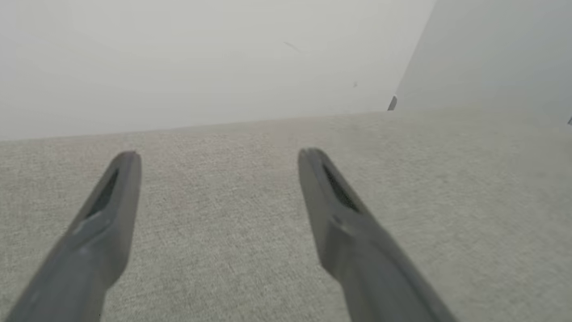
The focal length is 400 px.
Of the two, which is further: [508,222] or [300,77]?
[300,77]

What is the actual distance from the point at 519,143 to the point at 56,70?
0.458 meters

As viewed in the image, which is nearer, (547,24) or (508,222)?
(508,222)

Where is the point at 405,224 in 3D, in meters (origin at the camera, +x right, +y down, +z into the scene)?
(0.071, 0.038, 0.268)

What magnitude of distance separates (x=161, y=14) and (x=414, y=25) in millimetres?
424

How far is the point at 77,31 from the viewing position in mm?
353

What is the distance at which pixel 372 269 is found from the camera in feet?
0.256

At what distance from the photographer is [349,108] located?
0.669 m

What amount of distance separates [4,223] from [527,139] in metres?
0.449

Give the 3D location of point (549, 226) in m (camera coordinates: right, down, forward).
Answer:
(0.175, 0.042, 0.304)

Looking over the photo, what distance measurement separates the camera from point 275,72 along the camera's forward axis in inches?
21.09

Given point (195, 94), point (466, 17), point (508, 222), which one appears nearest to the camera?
point (508, 222)

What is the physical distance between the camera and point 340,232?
85 millimetres

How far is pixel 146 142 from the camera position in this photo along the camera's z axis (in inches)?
11.20

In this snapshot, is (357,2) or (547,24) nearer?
(357,2)

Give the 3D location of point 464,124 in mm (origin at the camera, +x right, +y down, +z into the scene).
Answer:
(175, -38, 426)

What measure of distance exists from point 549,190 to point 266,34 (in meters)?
0.323

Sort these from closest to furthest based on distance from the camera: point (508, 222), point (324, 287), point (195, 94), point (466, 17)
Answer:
1. point (324, 287)
2. point (508, 222)
3. point (195, 94)
4. point (466, 17)

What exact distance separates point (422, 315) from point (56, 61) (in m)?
0.399

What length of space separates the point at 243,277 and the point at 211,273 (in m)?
0.016

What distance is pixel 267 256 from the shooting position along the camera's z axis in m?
0.224

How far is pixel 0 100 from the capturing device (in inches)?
13.68

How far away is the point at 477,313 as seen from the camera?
8.83 inches
